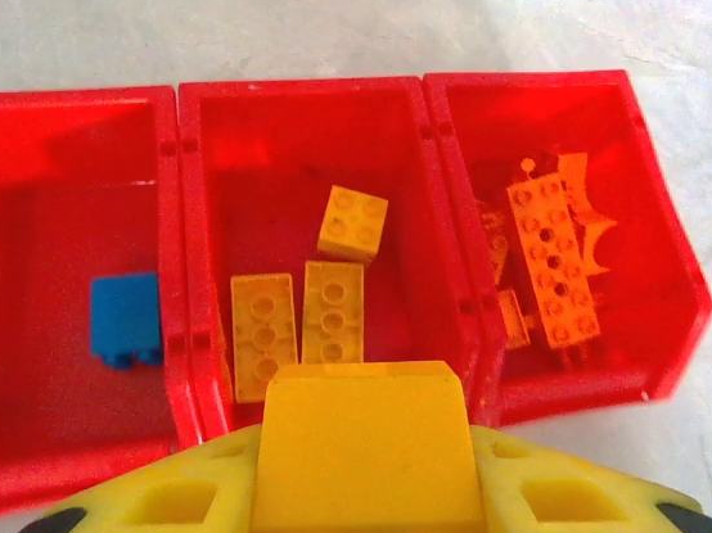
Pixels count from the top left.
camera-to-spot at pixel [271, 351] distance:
25.5 centimeters
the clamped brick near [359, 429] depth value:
7.9 centimeters
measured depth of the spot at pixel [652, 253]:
26.1 centimeters
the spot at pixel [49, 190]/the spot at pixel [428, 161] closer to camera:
the spot at pixel [428, 161]
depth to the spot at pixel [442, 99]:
25.2 centimeters
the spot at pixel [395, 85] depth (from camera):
25.2 centimeters
